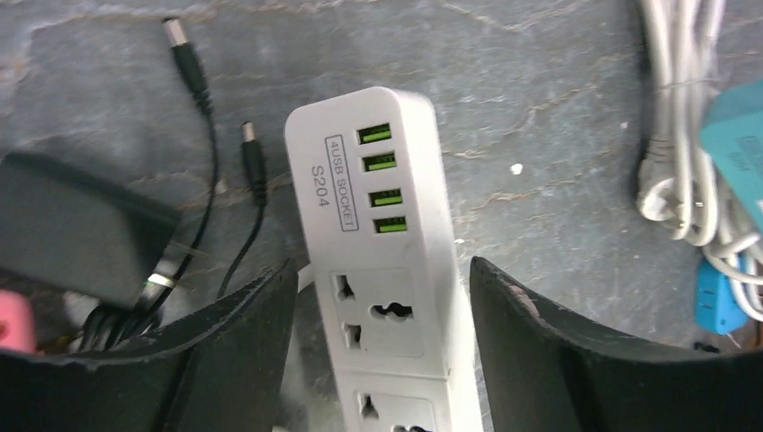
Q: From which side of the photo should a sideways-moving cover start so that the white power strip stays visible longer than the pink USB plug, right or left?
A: Left.
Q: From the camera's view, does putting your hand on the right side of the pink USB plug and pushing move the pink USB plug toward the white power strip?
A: No.
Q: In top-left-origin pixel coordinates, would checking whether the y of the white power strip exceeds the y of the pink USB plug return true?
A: No.
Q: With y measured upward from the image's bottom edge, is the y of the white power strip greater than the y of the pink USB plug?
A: Yes.
